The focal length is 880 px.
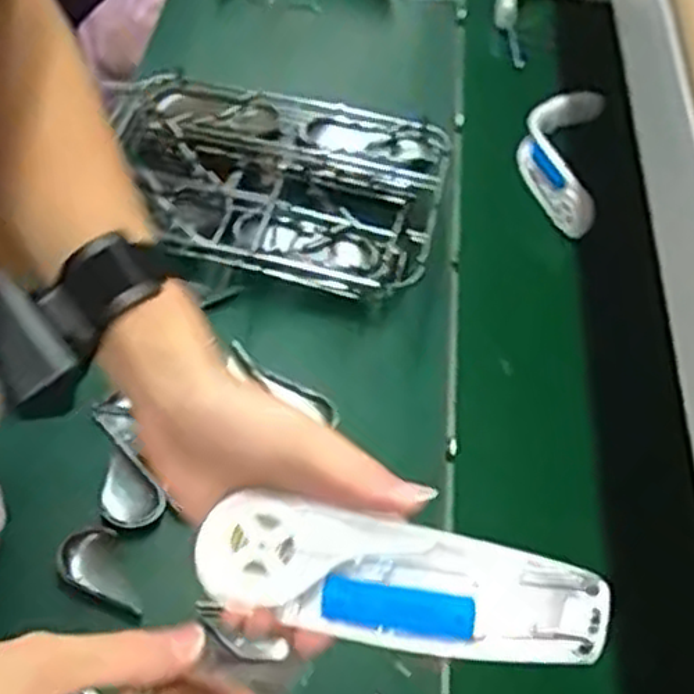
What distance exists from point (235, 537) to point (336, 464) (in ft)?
0.198

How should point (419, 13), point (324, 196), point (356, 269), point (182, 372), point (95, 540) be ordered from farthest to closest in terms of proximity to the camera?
1. point (419, 13)
2. point (324, 196)
3. point (356, 269)
4. point (95, 540)
5. point (182, 372)

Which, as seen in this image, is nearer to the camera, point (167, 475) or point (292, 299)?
point (167, 475)

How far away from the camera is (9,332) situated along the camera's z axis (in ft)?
1.288

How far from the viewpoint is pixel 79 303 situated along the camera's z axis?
1.298ft

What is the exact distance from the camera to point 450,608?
0.372 metres

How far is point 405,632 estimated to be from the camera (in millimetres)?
368

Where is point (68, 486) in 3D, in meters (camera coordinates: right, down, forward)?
(-0.234, 0.117, 0.718)

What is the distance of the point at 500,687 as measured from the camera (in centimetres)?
73.9

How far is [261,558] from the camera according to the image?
0.367 m

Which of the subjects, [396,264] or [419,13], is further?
[419,13]

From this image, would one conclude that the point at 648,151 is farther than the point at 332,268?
No

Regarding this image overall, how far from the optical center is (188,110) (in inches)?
36.68

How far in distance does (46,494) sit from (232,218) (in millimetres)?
331

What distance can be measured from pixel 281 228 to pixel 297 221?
1.8 centimetres

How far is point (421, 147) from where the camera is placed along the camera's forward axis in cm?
91.8

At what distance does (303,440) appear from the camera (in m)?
0.349

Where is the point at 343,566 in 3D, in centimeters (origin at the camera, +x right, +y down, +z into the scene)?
(-0.2, 9.6, 37.6)

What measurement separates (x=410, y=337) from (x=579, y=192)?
0.265 metres

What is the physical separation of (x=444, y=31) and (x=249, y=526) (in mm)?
1032

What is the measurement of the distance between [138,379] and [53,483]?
0.380 metres

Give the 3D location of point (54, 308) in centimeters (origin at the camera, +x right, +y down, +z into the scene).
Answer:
(-13.3, -1.7, 39.7)

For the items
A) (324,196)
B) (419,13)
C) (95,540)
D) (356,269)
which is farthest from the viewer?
(419,13)
